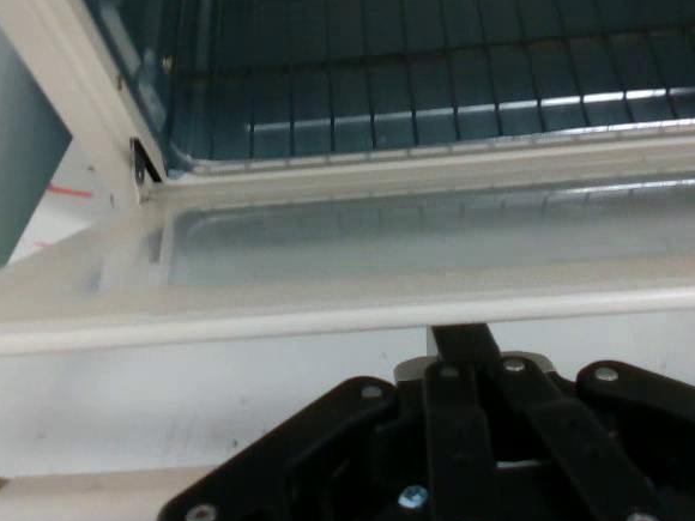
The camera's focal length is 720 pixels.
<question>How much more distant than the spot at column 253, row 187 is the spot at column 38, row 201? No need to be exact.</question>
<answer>11 centimeters</answer>
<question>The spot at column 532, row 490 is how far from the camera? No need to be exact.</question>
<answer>11 centimeters</answer>
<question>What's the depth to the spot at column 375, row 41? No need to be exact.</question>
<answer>46 centimeters</answer>
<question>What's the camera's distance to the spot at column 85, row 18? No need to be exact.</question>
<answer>31 centimeters</answer>
